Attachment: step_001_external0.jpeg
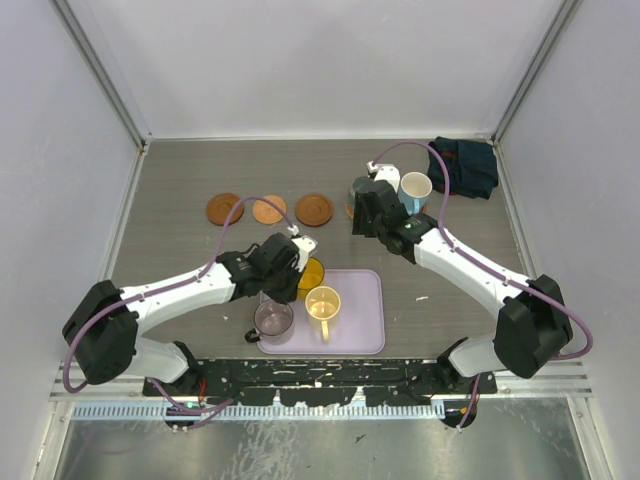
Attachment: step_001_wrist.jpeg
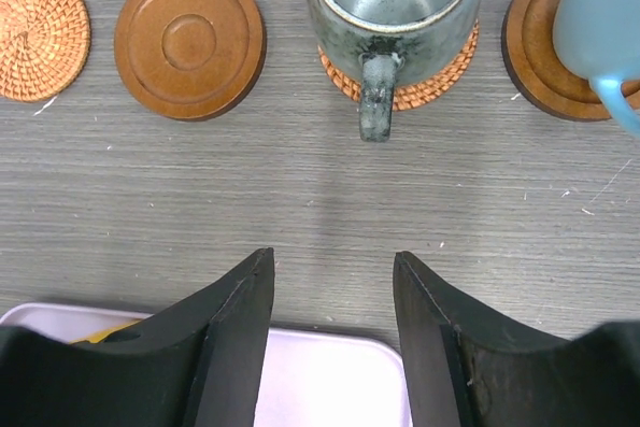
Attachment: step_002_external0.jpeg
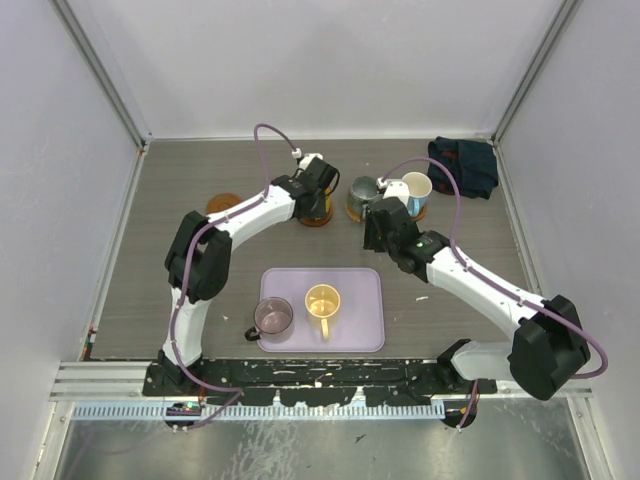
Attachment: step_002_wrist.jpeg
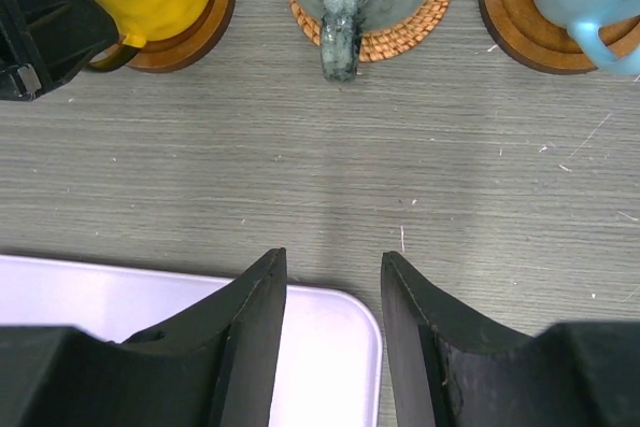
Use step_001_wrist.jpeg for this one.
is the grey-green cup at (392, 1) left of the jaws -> No
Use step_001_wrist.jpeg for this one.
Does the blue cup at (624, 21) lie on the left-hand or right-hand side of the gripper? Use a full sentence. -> In the photo, the blue cup at (624, 21) is found to the right of the gripper.
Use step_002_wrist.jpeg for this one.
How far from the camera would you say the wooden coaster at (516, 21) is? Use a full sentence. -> Looking through the camera, the wooden coaster at (516, 21) is about 25.6 centimetres away.
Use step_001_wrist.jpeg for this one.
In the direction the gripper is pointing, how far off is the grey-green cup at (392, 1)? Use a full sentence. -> Along the tool axis, the grey-green cup at (392, 1) sits beyond the tool tip by 19.6 centimetres.
